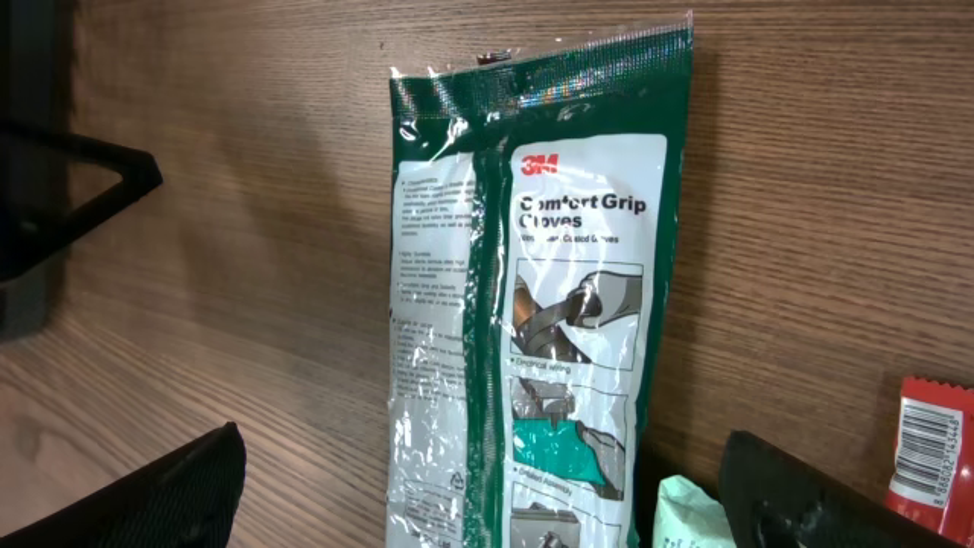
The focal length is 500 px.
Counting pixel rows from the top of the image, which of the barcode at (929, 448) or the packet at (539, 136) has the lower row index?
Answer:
the packet
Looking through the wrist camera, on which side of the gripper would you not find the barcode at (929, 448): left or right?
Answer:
left
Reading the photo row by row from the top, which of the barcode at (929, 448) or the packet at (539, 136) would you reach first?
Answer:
the packet
